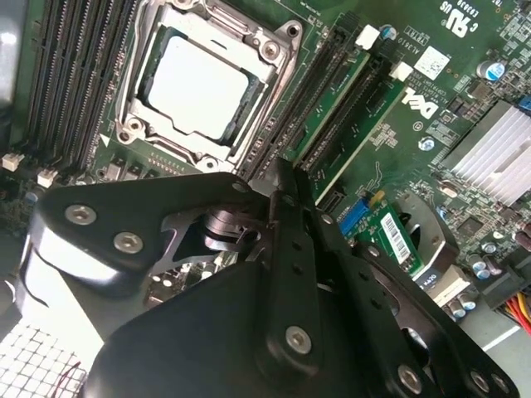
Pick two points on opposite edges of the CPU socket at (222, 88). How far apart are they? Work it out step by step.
True span ≈ 7.8 cm
Opposite edges: (128, 65), (275, 102)
Apparent span = √((275 − 128)² + (102 − 65)²) = 152 px
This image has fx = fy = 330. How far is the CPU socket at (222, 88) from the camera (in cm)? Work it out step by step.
Distance from the camera = focal length × true span ÷ apparent span = 330 × 7.8 ÷ 152 = 16.9 cm
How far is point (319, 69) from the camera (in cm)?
16.3
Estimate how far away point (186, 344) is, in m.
0.062
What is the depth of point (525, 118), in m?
0.160
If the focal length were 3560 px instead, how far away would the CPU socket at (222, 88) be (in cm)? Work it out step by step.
Distance from the camera = focal length × true span ÷ apparent span = 3560 × 7.8 ÷ 152 = 182.7 cm
